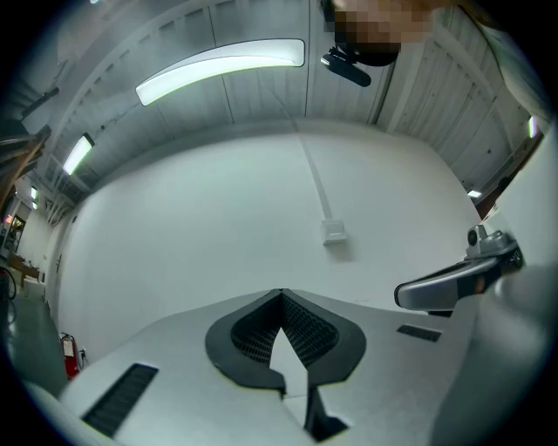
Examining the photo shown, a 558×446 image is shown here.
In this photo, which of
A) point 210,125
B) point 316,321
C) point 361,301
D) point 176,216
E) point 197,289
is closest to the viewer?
point 316,321

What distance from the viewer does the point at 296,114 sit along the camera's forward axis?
1.036m

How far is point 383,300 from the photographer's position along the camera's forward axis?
1.204ft

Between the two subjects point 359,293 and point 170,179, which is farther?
point 170,179

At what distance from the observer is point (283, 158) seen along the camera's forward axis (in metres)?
0.720

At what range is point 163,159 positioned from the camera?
2.828 feet

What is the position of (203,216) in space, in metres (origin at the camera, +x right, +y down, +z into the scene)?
(-0.355, -0.036, 0.563)

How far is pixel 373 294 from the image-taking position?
0.382m

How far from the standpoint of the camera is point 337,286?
409 mm

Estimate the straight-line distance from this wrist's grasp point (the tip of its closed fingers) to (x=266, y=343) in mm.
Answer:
53

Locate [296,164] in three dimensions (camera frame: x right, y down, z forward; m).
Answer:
(0.090, -0.336, 0.693)

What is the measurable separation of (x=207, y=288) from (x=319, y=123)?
1.395m

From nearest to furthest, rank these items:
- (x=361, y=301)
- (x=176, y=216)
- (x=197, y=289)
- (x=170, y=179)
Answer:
(x=361, y=301) < (x=197, y=289) < (x=176, y=216) < (x=170, y=179)

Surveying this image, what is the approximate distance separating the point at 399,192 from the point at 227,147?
3.765 ft

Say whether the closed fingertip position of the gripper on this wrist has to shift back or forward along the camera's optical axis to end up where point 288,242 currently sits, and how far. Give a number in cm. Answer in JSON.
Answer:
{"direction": "forward", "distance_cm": 38.1}

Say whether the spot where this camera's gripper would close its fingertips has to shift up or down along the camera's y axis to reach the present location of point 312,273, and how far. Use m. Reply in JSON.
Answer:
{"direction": "down", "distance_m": 0.117}

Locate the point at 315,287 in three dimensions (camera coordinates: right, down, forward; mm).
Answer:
(120, 214, 414)

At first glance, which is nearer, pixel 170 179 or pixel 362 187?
pixel 362 187

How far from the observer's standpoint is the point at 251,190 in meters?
0.617

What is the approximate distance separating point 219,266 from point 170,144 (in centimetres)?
144.7

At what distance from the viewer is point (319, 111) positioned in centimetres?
100.8

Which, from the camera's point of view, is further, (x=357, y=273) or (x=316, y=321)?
(x=357, y=273)

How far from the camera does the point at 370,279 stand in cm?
41.0

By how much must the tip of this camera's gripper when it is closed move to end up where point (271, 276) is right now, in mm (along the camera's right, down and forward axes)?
(-36, 129, 328)

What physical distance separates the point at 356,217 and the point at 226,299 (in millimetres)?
610

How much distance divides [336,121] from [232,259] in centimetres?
141.4

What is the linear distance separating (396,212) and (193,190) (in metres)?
1.084
